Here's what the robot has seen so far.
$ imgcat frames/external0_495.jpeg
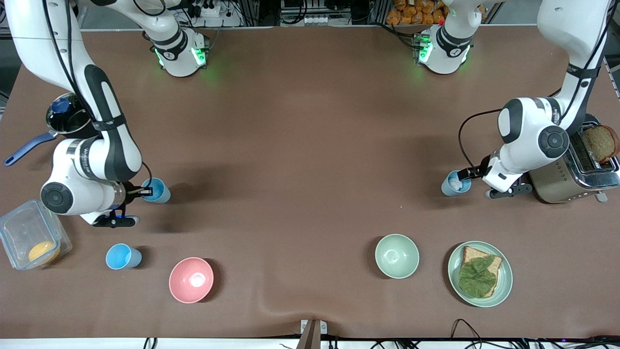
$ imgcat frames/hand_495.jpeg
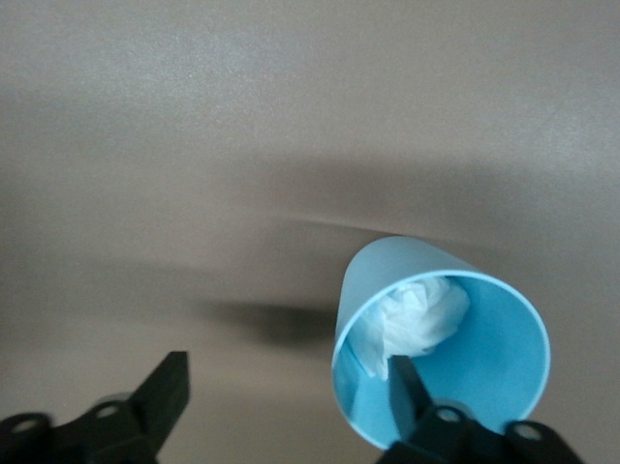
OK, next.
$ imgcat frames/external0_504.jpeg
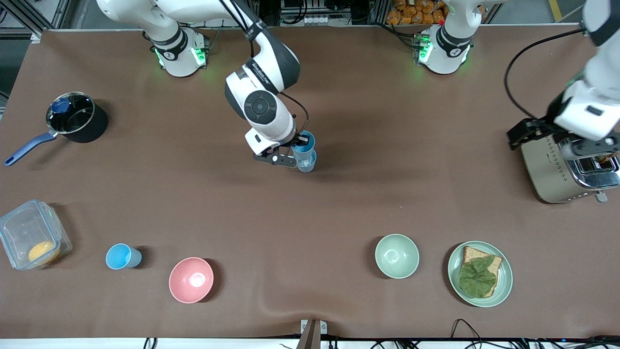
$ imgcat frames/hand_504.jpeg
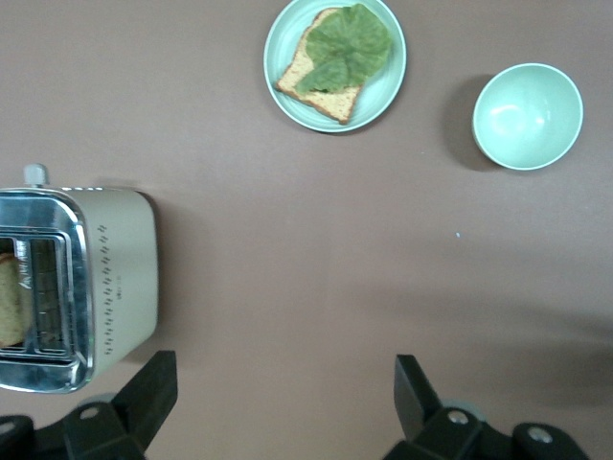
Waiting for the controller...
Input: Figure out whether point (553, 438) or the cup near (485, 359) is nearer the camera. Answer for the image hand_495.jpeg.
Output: Point (553, 438)
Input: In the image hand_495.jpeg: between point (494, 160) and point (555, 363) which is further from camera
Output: Point (555, 363)
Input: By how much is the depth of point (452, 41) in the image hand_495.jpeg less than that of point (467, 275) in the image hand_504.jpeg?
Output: 38.5 centimeters
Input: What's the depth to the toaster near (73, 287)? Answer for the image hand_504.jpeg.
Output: Approximately 43.4 centimeters
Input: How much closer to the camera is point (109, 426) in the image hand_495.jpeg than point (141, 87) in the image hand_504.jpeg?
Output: 46.9 centimeters
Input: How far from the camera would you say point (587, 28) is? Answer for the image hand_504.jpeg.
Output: Approximately 50.3 centimeters
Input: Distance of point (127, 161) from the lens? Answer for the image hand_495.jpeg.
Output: Approximately 18.9 centimeters
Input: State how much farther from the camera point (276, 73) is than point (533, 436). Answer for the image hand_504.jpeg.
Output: Approximately 44.2 centimeters
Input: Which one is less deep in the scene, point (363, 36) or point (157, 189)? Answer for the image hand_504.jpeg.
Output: Point (363, 36)
